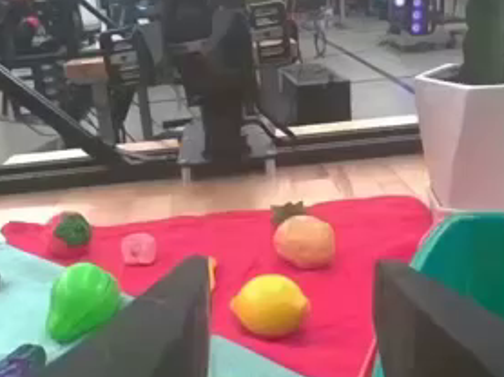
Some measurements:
What's the actual width across the yellow lemon at <271, 303>, in millimetres?
Answer: 47 millimetres
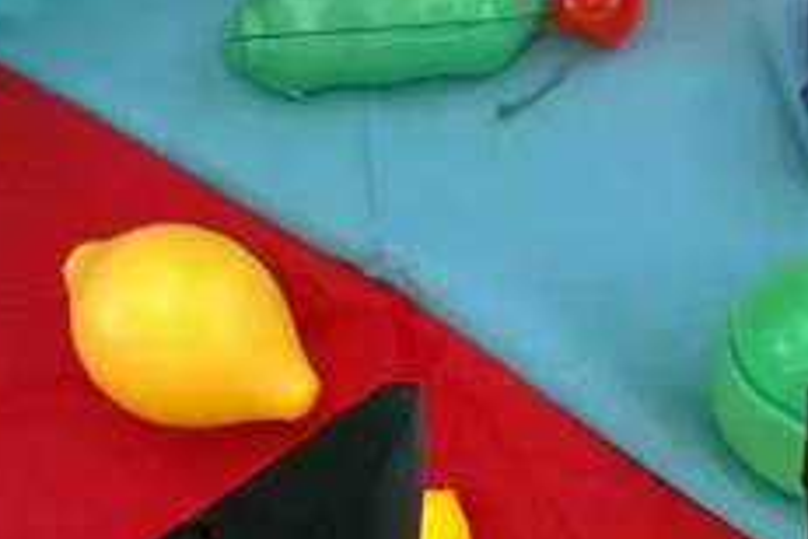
What's the actual width across the lemon at <180, 320>, in millimetres?
Answer: 47 millimetres
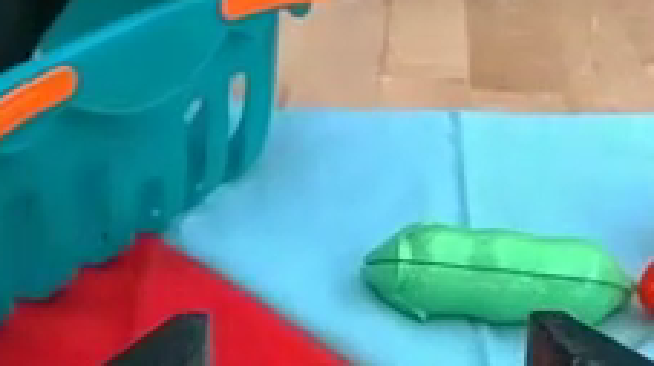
What's the actual width across the cucumber at <448, 272>, in millimetres?
Answer: 30 millimetres
